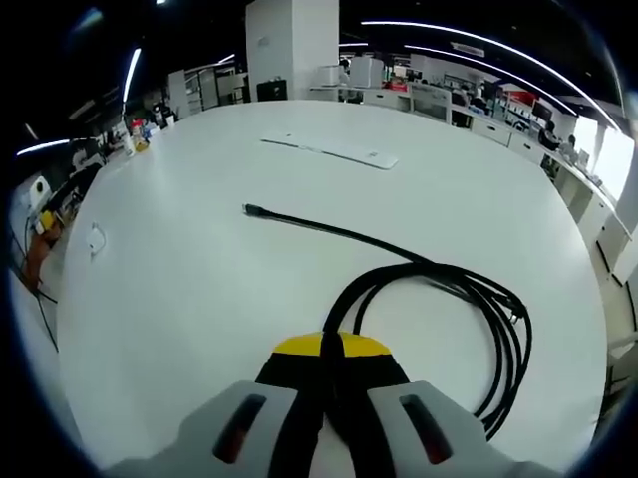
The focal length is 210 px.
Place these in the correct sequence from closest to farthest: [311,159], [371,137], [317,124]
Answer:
[311,159] → [371,137] → [317,124]

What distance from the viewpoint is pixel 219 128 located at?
58.1cm

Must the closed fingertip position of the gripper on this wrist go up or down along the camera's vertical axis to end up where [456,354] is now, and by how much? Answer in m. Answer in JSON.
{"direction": "down", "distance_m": 0.021}

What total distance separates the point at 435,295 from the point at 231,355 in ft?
0.505

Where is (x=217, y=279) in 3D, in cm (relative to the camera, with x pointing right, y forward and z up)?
(-9.5, 15.8, -3.1)

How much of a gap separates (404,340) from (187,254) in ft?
0.679

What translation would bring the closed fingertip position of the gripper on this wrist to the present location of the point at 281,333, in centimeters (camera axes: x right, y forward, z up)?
(-4.4, 0.1, -0.4)

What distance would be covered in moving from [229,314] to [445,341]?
155 mm

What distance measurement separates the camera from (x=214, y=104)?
15.860ft

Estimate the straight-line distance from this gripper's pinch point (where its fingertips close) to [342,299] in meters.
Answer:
0.023

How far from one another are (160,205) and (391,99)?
2.264 m

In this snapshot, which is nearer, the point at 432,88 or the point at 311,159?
the point at 311,159

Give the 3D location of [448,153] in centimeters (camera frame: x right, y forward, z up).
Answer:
(24.9, 36.7, 19.0)

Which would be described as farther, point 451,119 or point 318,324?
point 451,119

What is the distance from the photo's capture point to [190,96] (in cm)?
416.5

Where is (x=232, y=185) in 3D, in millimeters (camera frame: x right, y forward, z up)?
(-139, 268, 82)

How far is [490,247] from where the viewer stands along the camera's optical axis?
179mm

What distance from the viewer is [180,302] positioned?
0.459 feet

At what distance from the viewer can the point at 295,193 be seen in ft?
0.802

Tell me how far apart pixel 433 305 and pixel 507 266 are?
0.365 ft

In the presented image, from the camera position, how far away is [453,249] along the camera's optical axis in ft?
0.588

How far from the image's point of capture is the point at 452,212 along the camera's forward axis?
0.723 ft

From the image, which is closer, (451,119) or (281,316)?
(281,316)

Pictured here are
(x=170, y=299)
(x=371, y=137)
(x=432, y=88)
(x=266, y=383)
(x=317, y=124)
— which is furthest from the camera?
(x=432, y=88)

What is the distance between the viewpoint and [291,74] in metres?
2.132

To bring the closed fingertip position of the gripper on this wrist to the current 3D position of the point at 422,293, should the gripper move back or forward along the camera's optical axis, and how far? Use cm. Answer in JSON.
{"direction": "forward", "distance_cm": 2.0}

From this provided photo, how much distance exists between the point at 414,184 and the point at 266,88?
3.016 meters
